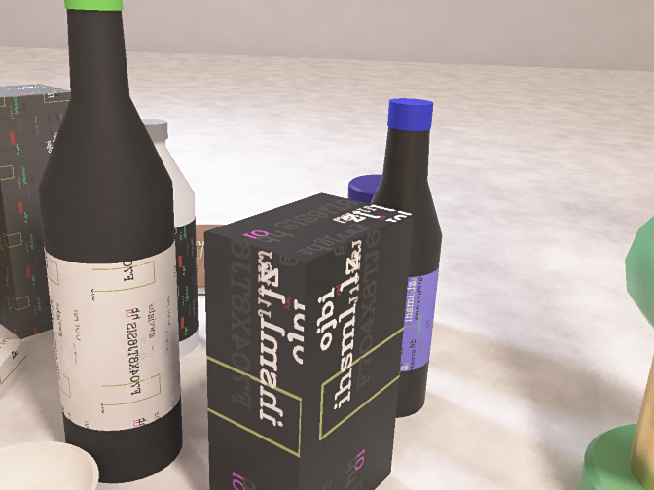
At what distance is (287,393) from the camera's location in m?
0.339

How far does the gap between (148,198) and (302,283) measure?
0.391ft

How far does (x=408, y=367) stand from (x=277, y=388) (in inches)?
6.95

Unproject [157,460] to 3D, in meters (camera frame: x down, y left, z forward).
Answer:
(0.139, 0.110, 0.438)

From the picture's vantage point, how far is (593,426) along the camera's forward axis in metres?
0.511

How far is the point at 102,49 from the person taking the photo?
14.25 inches

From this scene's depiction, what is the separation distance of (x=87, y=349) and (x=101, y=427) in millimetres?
54

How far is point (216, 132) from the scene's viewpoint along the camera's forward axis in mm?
1516

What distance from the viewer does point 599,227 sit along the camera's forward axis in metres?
0.972

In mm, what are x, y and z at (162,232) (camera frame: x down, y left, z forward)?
(-7, 96, 396)

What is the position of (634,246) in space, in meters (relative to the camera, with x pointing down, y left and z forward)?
(0.001, -0.183, 0.406)

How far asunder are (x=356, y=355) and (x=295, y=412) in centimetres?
5.1

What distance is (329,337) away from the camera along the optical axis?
0.342 meters

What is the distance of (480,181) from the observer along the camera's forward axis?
3.933 feet

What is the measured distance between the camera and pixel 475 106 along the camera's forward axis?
2065 millimetres

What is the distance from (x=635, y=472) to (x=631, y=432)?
4.9 centimetres

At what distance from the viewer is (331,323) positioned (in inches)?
13.39
